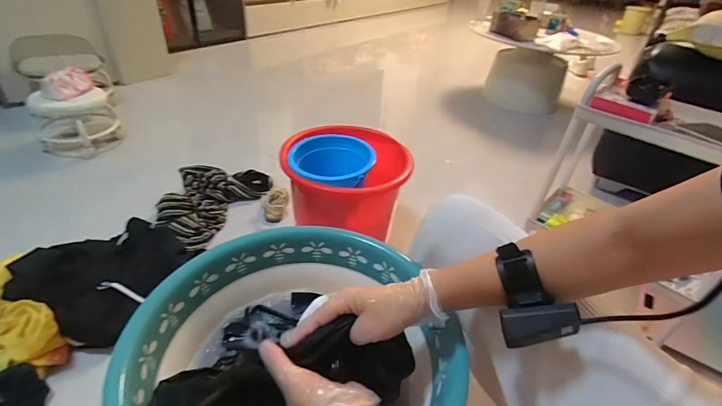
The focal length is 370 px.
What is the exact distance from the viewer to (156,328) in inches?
17.43

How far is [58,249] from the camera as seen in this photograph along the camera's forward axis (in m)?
0.881

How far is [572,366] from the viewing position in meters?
0.389

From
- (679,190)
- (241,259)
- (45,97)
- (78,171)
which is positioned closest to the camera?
(679,190)

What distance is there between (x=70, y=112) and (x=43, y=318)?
0.906 m

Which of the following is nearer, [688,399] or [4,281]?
[688,399]

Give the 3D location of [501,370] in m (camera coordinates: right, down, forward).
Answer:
(0.164, 0.197, 0.438)

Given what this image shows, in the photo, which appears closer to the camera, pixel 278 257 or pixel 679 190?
pixel 679 190

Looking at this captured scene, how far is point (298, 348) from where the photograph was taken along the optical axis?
39.3 centimetres

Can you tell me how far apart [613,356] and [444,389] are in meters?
0.173

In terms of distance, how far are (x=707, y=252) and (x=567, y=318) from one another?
0.119 m

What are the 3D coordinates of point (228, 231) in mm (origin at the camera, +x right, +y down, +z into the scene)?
(-397, 85, 1119)

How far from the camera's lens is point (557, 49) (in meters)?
2.000

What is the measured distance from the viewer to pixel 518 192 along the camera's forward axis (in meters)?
2.175

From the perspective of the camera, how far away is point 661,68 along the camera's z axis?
1166 millimetres

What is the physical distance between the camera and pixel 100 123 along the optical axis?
157.4cm

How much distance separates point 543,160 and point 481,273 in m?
2.042

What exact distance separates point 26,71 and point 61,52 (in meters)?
0.154

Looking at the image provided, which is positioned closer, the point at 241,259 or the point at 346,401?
the point at 346,401

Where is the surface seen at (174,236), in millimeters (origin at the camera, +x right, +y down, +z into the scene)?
(-522, 93, 1046)

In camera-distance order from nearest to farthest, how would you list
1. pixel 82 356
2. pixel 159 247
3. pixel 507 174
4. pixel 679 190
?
1. pixel 679 190
2. pixel 82 356
3. pixel 159 247
4. pixel 507 174

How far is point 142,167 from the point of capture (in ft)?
5.345

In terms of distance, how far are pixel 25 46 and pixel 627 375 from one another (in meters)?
2.153
